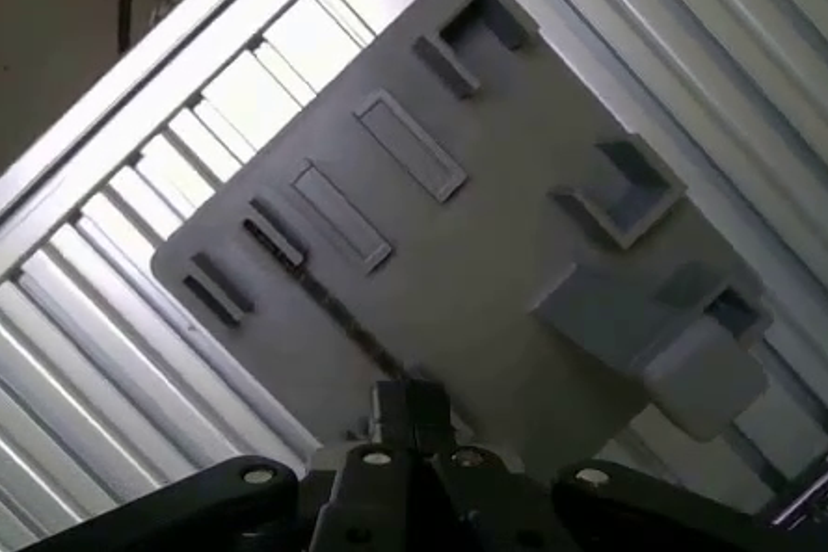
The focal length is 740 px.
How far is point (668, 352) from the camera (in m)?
0.214
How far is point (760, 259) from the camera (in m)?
0.355
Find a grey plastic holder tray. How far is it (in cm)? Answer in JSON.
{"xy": [397, 233], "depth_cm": 34.3}
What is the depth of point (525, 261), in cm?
34.5
